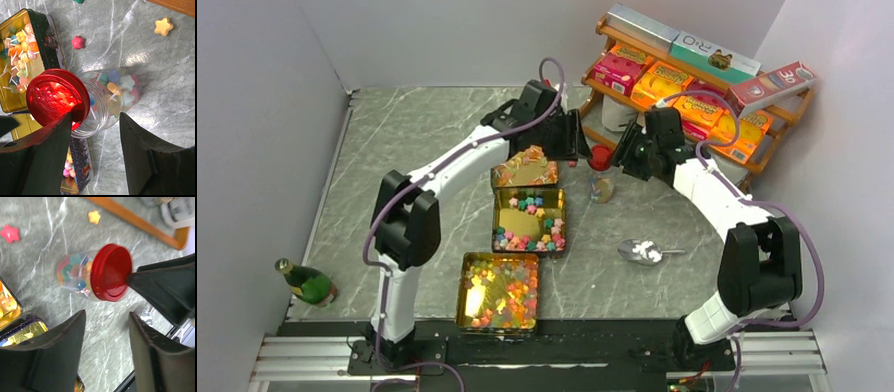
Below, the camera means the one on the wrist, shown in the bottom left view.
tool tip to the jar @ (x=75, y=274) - 0.110 m.
